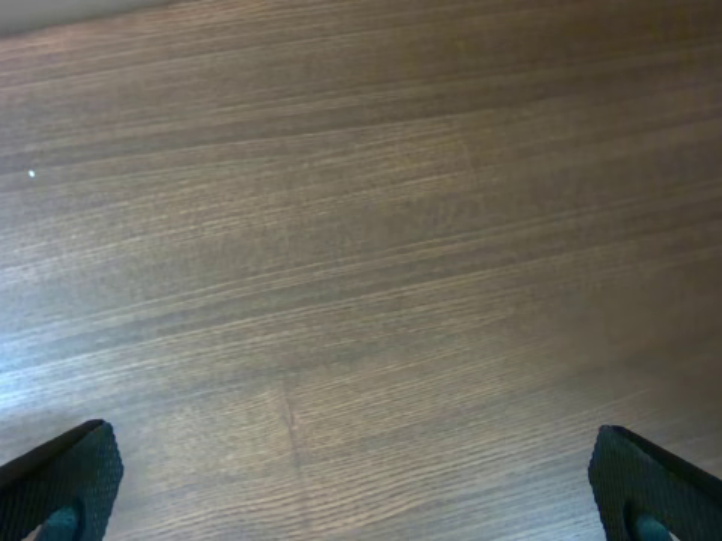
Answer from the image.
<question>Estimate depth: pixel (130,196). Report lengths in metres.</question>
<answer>Estimated at 0.331 m.</answer>
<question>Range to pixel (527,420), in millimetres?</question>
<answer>About 327 mm.</answer>
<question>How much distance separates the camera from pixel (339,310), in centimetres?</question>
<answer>It's about 33.0 cm away.</answer>
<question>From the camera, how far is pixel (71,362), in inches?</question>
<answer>12.2 in, roughly.</answer>
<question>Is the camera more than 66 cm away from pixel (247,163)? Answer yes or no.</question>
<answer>no</answer>
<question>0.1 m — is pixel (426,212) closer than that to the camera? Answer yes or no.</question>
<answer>no</answer>
